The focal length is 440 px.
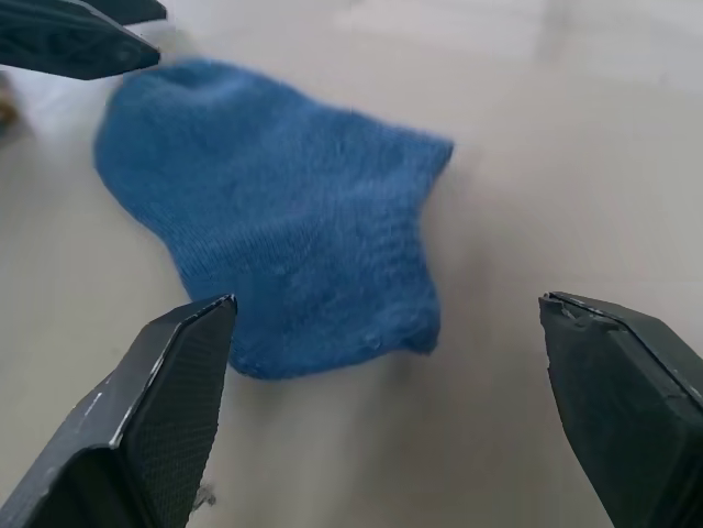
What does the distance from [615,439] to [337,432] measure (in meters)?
0.056

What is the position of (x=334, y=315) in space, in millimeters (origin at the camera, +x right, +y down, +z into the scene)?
(-3, 12, 105)

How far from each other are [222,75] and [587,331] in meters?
0.155

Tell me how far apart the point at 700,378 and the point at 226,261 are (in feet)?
0.346

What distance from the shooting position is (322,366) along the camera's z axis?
0.104 metres

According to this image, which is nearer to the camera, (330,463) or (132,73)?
(330,463)

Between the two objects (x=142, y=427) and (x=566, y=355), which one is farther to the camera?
(x=566, y=355)

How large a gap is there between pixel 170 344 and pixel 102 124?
12.6 centimetres

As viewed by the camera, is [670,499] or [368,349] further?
[368,349]

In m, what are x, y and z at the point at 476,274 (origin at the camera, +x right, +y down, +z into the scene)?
(0.034, 0.003, 0.115)

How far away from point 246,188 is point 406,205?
5.2 cm

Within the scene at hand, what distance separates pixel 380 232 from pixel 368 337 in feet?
0.093

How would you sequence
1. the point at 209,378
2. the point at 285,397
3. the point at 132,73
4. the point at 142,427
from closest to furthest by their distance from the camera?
the point at 142,427 → the point at 209,378 → the point at 285,397 → the point at 132,73

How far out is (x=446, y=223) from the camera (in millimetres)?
129

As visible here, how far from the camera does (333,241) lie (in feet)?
0.380

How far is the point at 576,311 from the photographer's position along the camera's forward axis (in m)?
0.084

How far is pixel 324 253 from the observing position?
0.115m

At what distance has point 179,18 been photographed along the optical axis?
0.238 m

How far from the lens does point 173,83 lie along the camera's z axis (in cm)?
16.5

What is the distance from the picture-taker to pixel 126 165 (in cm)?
15.1

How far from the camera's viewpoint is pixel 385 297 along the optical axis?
10.3cm

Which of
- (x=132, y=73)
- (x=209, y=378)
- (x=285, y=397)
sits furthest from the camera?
(x=132, y=73)

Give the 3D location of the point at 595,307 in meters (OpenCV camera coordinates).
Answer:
(0.047, 0.008, 0.081)
